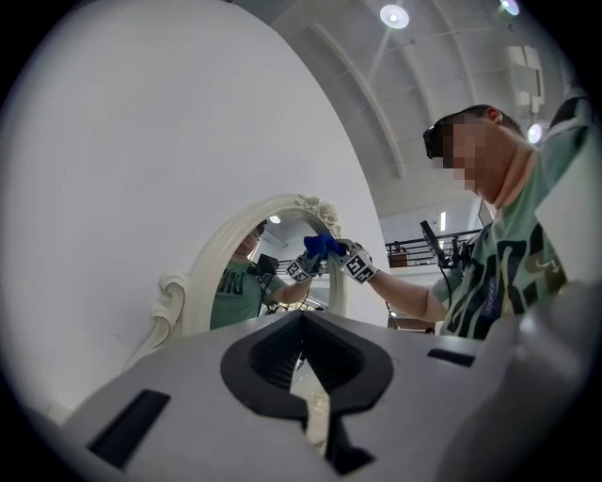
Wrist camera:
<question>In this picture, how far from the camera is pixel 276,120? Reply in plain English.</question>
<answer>Around 46.8 cm.</answer>
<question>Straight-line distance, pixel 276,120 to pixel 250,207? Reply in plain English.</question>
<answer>Best guess: 43.4 cm.</answer>
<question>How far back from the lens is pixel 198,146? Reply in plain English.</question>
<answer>I'd estimate 25.3 cm.</answer>
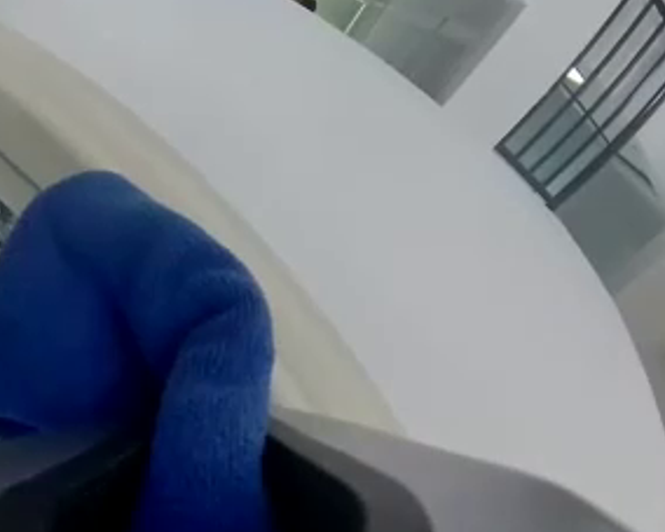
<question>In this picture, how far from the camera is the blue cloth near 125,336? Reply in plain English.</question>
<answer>Around 9.1 cm.</answer>
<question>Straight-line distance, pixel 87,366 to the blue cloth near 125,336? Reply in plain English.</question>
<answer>Best guess: 1.6 cm.</answer>
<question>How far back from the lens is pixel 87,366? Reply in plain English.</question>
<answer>I'd estimate 8.8 cm.</answer>
